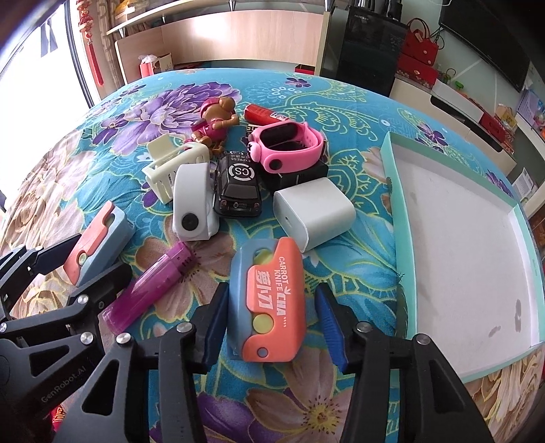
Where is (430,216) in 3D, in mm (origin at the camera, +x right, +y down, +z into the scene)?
(153, -18, 159)

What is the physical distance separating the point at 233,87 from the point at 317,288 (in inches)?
12.89

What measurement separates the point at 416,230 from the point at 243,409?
0.183m

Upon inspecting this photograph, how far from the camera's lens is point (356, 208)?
0.162 metres

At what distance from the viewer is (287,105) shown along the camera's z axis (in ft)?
0.794

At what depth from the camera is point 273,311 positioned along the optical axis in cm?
9.6

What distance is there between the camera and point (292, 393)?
0.092 metres

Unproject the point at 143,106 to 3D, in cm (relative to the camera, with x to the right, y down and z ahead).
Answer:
(-21.3, -21.2, 25.0)

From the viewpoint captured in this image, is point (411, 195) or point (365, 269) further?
point (411, 195)

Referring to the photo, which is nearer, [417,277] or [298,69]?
[417,277]

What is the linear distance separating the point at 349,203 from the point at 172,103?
0.303 meters

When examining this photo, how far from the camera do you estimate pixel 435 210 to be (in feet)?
0.534

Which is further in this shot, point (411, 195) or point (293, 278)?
point (411, 195)

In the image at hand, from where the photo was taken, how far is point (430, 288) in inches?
4.84

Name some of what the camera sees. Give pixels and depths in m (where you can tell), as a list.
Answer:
- white charger cube [313,211]: 0.125 m
- purple lighter [150,286]: 0.112 m
- red tube [264,116]: 0.201 m
- black toy car [238,191]: 0.128 m
- printed carrot knife [267,303]: 0.098 m
- shallow teal-edged box [453,239]

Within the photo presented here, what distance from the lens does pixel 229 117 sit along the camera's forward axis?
0.188 meters

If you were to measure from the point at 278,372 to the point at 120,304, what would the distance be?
10.7cm

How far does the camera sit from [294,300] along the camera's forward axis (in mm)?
99
